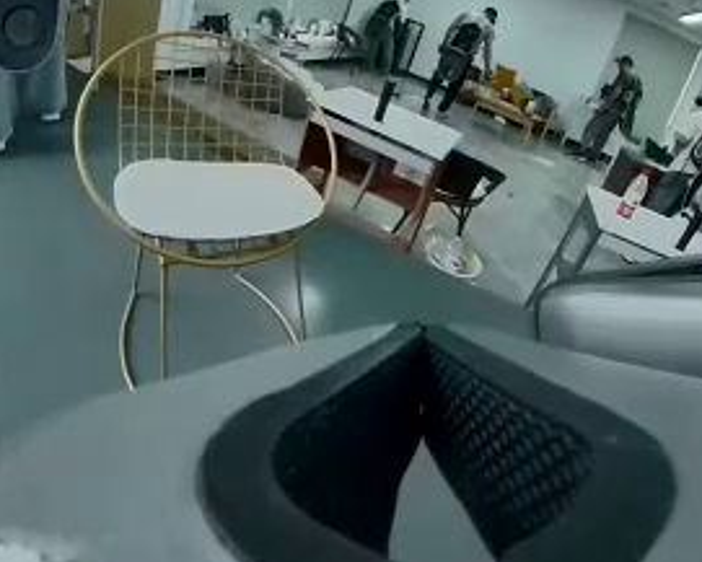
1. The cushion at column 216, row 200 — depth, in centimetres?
Approx. 74.5 cm
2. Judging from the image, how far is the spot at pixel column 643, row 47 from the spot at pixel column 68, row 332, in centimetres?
Approx. 611.8 cm
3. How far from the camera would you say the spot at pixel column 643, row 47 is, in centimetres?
Approx. 363.7 cm
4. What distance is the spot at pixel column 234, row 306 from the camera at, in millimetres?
Approx. 1182 mm
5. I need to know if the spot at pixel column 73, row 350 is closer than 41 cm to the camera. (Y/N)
N
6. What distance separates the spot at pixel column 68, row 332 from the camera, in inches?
Approx. 37.5 in
